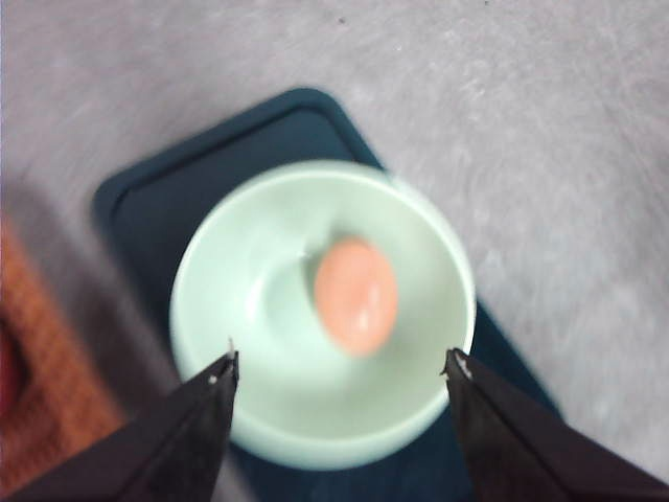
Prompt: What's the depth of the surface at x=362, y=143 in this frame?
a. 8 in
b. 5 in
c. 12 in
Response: c

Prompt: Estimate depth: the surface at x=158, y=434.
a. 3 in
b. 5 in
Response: a

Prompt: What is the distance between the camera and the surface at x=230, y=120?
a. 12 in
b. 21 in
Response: a

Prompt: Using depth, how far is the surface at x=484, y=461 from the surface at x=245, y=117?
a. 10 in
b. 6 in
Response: a

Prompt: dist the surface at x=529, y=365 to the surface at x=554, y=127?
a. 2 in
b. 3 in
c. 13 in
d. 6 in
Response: d

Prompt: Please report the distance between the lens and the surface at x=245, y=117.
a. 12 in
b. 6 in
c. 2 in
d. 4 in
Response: a

